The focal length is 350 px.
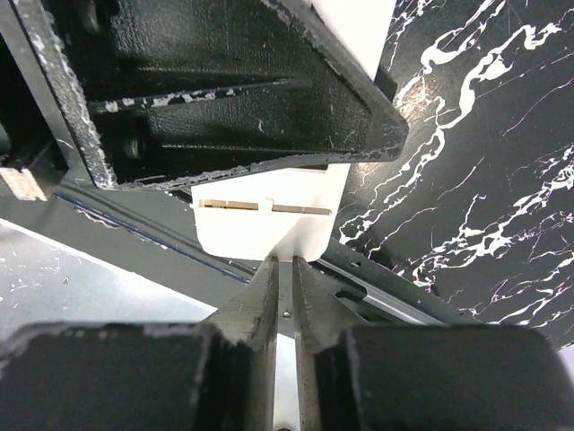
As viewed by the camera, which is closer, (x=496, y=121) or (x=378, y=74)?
(x=378, y=74)

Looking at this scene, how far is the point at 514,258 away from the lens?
1.254 feet

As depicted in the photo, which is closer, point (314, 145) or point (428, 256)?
point (314, 145)

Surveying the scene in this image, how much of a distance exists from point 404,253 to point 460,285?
0.091 m

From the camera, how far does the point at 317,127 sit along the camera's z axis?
0.095 m

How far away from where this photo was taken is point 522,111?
0.283 meters

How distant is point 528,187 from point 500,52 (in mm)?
136

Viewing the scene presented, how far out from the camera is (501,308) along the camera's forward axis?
0.434 m

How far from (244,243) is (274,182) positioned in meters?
0.033

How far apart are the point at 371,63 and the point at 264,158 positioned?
0.038m

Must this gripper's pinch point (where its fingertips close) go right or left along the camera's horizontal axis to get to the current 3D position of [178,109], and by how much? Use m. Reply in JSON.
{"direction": "left", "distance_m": 0.027}

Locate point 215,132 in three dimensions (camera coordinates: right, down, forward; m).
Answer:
(-0.020, -0.023, 0.095)

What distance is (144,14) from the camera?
7.3 cm

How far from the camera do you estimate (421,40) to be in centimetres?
25.1

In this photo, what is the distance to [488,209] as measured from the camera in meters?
0.342

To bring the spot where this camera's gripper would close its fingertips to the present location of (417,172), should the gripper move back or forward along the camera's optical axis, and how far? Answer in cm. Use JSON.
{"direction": "forward", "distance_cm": 16.8}

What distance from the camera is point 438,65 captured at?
0.859 ft

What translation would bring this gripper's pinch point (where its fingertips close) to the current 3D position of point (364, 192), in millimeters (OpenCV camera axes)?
(71, -44, 180)

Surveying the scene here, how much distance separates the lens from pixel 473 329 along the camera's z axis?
0.112 feet

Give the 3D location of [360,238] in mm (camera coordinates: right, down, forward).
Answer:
(72, 20, 364)

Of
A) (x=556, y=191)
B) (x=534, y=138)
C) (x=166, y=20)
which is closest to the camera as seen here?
(x=166, y=20)

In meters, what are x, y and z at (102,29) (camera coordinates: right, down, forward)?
(-0.039, -0.039, 0.072)

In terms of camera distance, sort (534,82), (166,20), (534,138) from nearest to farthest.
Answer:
(166,20), (534,82), (534,138)

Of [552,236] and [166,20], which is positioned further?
[552,236]

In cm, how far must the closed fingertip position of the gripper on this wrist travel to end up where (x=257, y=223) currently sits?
2.8

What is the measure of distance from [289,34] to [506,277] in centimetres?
42.3
